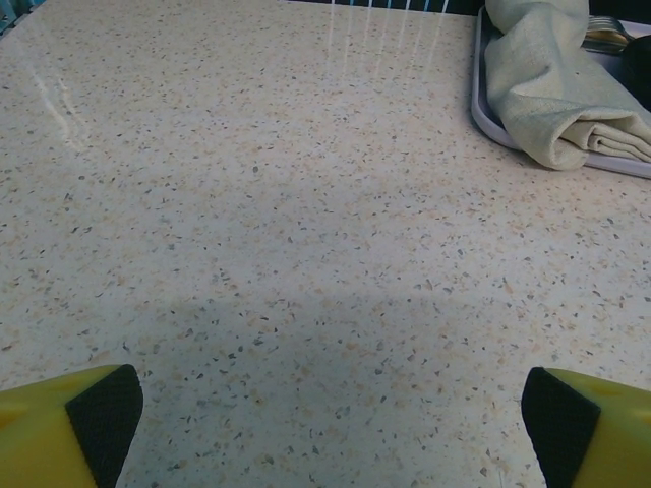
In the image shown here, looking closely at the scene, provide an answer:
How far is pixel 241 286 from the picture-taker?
189mm

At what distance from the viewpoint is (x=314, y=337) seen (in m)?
0.18

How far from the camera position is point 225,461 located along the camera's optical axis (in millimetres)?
144

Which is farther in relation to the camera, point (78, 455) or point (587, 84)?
point (587, 84)

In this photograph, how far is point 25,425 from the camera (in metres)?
0.07

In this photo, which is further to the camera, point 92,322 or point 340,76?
point 340,76

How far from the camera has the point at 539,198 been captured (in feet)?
0.78

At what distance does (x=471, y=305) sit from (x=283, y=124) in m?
0.17

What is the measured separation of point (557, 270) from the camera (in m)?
0.21

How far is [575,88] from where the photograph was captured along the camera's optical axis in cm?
27.0

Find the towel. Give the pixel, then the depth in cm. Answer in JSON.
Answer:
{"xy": [554, 97], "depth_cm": 24.6}

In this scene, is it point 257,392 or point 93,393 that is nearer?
point 93,393

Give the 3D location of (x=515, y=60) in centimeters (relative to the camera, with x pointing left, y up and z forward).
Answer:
(-12.9, 12.5, 26.7)

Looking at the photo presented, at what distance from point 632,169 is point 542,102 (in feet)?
0.24

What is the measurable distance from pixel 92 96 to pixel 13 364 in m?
0.20

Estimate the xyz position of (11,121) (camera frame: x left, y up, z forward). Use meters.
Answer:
(0.204, 0.080, 0.255)

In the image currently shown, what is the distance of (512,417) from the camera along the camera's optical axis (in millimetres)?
159

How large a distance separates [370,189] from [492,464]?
14.8cm
